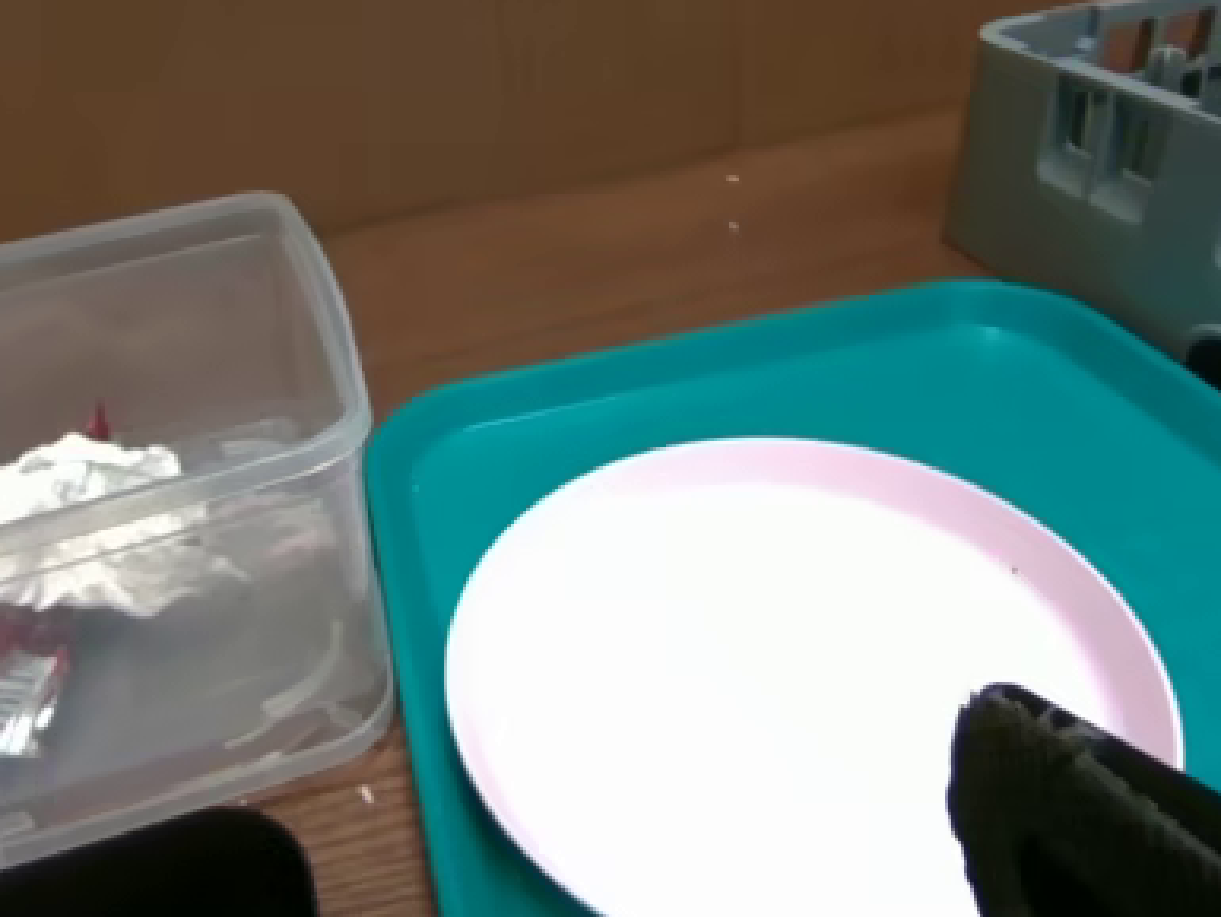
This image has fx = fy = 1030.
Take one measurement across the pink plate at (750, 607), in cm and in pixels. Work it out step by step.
Real span ≈ 18.4 cm
Opposite edges: (448, 683), (1168, 683)
Apparent span = 1168 - 448 = 720 px
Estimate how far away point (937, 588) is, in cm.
30.4
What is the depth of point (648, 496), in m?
0.34
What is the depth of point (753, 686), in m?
0.29
